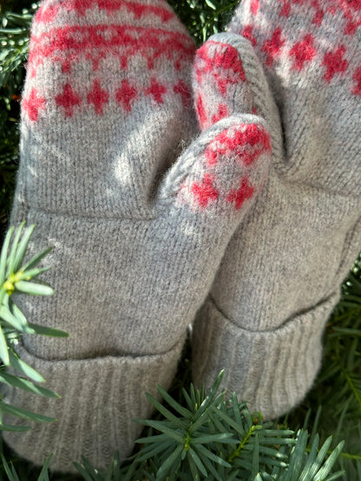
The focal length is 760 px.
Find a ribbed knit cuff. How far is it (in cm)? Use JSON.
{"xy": [260, 358], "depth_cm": 49.8}
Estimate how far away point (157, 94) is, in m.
0.462
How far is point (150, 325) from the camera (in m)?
0.475
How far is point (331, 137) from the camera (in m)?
0.450
